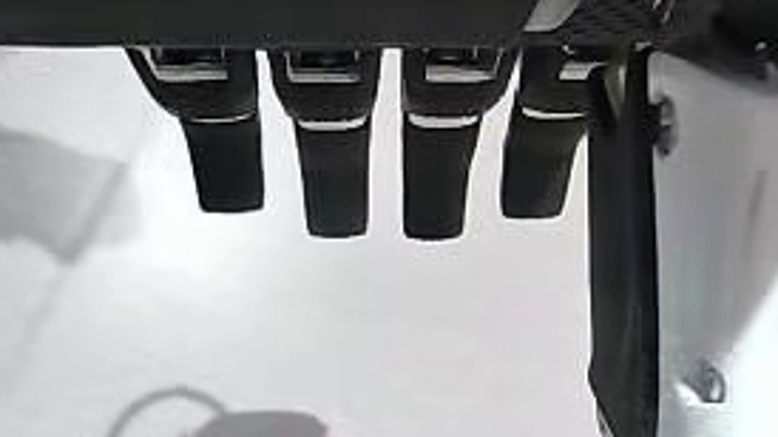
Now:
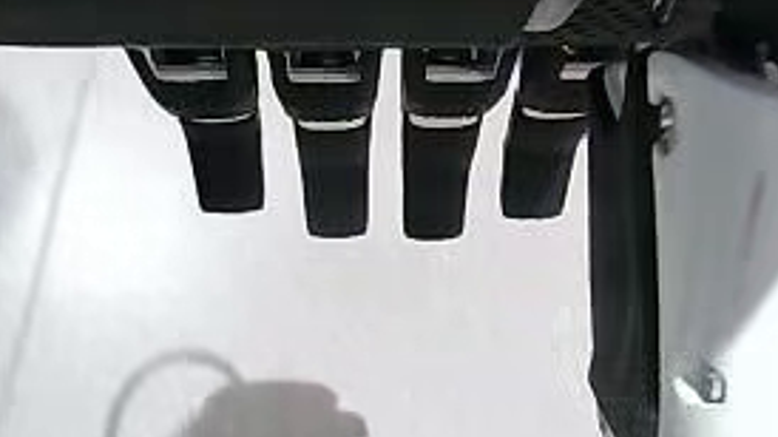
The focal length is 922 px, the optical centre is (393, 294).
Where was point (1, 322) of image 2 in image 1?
[42, 271]
